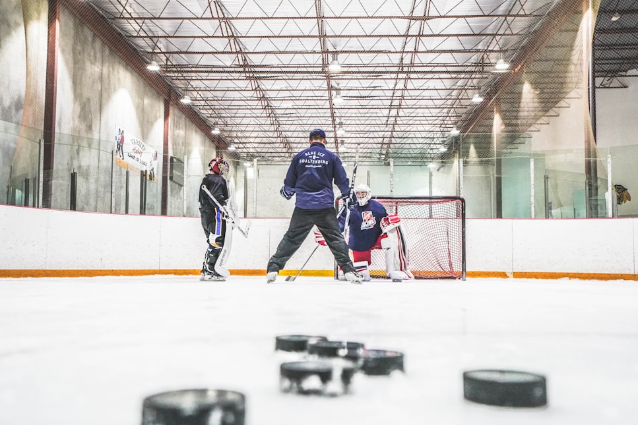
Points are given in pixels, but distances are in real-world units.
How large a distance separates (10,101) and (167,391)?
910 cm

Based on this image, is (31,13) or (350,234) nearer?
(350,234)

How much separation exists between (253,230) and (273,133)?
1614 cm

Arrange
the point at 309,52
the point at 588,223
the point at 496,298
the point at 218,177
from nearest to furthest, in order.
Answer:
the point at 496,298
the point at 218,177
the point at 588,223
the point at 309,52

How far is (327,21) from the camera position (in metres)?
13.2

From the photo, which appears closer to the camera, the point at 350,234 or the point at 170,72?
the point at 350,234

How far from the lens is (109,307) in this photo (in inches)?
118

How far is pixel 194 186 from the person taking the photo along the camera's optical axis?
844 cm

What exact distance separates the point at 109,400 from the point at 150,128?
51.0ft

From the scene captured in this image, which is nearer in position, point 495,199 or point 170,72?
point 495,199

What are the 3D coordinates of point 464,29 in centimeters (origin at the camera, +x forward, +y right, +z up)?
(1398, 375, 471)

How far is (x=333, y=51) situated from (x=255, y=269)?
8.22m

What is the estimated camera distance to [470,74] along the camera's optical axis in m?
16.9

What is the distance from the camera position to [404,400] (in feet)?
3.48

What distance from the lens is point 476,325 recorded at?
2.26 metres

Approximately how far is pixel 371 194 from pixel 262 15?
6577 mm

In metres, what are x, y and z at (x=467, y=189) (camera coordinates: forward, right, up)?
(8.54, 2.34, 0.36)

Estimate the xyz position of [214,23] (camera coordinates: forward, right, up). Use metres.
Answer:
(13.53, -2.59, 4.71)

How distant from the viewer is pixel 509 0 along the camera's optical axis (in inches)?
494

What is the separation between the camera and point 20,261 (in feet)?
21.7

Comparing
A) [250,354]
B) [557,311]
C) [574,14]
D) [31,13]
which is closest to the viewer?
[250,354]

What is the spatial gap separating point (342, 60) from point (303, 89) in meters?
2.27

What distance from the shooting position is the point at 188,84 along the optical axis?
57.8 feet
